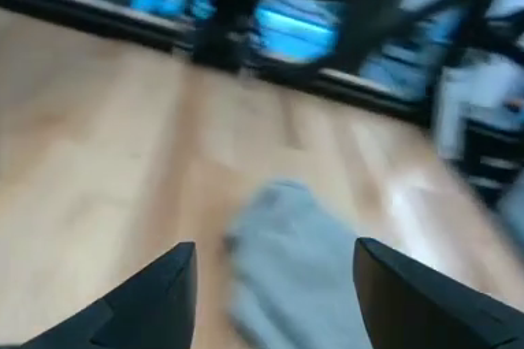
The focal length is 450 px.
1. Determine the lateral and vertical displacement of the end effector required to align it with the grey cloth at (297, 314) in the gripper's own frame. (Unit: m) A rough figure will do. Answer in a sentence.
In the gripper's frame, pointing the fingers straight at the grey cloth at (297, 314) calls for a shift of 0.03 metres to the right and 0.13 metres down.
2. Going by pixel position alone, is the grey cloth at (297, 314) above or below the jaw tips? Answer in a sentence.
In the camera image, the grey cloth at (297, 314) is below the jaw tips.
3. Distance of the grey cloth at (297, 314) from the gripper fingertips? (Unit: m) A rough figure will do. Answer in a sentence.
The gap between the jaw tips and the grey cloth at (297, 314) is about 0.20 metres.
